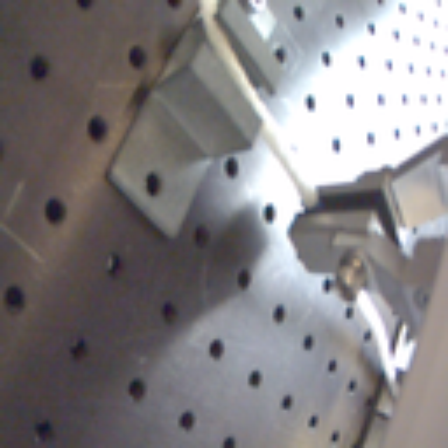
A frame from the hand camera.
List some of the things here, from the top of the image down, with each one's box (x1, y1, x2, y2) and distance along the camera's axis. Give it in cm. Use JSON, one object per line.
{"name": "gray metal bracket", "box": [217, 0, 284, 94], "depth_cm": 11.3}
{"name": "gray metal bracket", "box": [108, 24, 259, 238], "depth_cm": 11.8}

